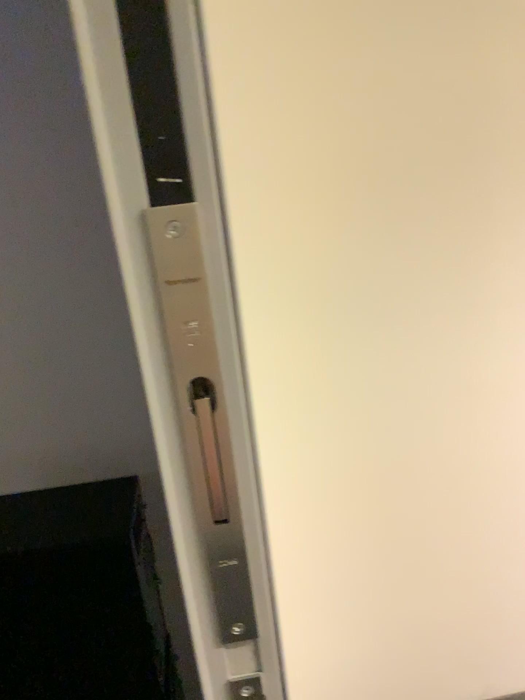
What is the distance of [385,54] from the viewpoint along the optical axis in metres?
1.08

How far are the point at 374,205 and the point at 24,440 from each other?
2.89 feet

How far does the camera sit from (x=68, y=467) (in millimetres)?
1271

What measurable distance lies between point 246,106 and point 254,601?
920 millimetres

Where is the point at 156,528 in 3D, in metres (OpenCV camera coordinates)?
(-0.23, 0.41, 1.28)

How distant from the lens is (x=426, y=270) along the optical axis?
1.24 metres

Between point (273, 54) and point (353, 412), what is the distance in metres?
0.76

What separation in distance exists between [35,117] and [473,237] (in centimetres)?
89

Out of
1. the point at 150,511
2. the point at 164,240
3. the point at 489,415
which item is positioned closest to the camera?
the point at 164,240

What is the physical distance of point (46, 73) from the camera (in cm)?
102

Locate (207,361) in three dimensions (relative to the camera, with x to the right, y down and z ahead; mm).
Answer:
(-34, 12, 372)

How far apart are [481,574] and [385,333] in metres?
0.75

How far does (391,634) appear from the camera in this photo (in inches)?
61.8

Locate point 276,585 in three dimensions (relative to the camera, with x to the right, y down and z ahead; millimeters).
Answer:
(36, 594, 1426)

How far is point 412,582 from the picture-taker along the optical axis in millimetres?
1518

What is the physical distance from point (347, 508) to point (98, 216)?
34.7 inches

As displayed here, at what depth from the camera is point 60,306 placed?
116 centimetres

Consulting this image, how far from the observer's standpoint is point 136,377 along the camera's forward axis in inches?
47.8

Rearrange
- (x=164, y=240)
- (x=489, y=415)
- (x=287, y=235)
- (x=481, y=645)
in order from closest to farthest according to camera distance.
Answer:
(x=164, y=240)
(x=287, y=235)
(x=489, y=415)
(x=481, y=645)

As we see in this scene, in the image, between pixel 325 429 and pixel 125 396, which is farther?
pixel 325 429

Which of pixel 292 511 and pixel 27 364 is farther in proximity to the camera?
pixel 292 511

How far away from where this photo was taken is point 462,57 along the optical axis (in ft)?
3.62

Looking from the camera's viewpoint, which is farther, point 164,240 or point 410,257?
point 410,257
